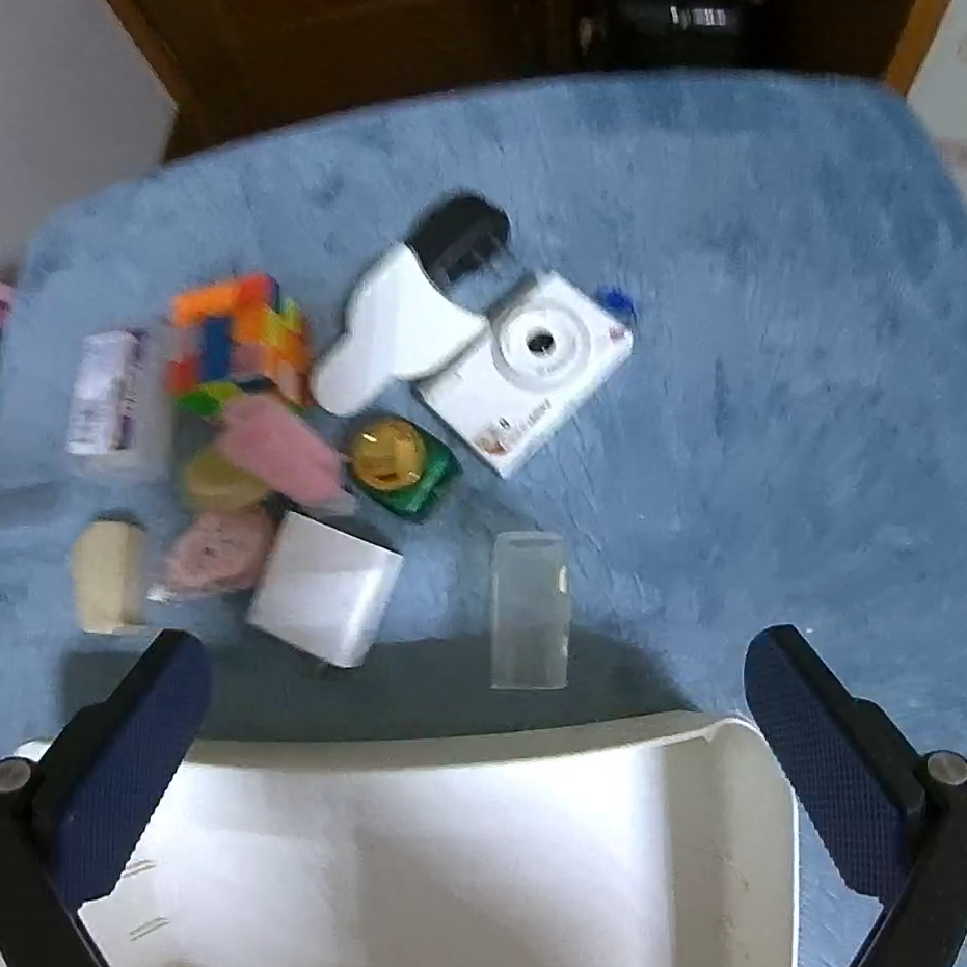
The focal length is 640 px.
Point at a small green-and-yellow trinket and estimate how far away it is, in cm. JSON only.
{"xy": [398, 463], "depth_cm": 26.5}
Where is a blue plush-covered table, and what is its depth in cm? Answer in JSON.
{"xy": [782, 297], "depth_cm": 29.9}
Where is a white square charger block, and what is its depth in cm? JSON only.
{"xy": [325, 593], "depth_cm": 26.4}
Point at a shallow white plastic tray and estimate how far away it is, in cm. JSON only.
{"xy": [471, 879], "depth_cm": 24.5}
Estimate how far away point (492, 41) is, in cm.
117.0
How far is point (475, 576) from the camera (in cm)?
28.6
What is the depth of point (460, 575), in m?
0.287
